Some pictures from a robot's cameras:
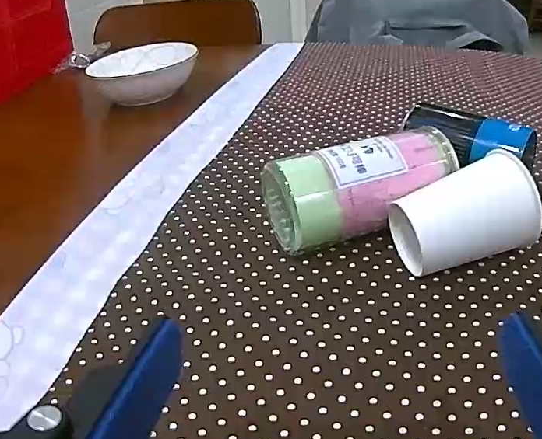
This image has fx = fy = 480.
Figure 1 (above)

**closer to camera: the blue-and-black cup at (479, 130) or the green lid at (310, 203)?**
The green lid

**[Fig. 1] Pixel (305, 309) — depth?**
~0.290 metres

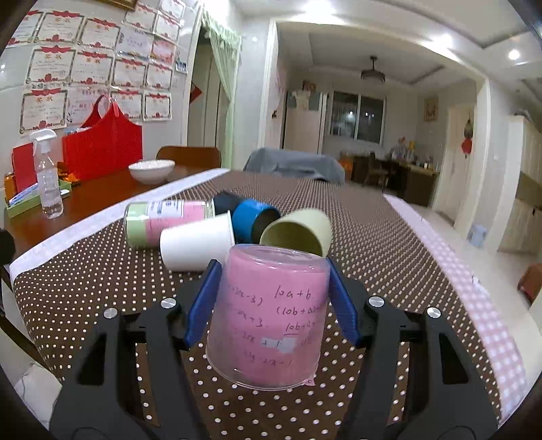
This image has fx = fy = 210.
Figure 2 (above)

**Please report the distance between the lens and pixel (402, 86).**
~3.575 metres

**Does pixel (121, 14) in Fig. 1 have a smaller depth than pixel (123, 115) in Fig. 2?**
No

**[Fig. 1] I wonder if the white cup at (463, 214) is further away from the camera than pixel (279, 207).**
No

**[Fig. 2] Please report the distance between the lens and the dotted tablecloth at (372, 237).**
~0.362 metres

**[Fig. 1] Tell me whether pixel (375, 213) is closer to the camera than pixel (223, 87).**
Yes

